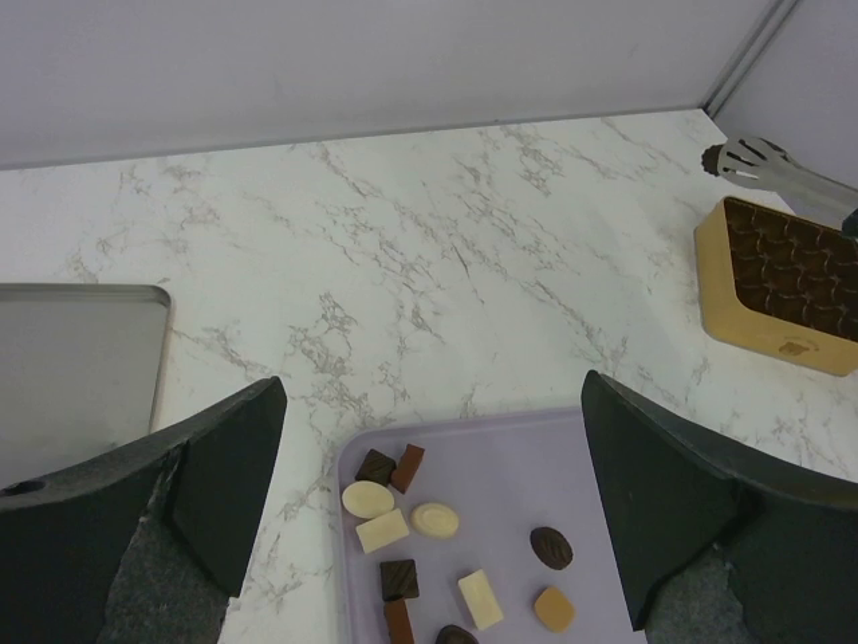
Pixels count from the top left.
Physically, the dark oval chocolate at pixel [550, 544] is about 4 centimetres in length.
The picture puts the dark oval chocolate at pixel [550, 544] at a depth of 41 centimetres.
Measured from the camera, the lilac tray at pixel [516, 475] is 45 centimetres away.
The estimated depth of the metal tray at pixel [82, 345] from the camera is 44 centimetres.
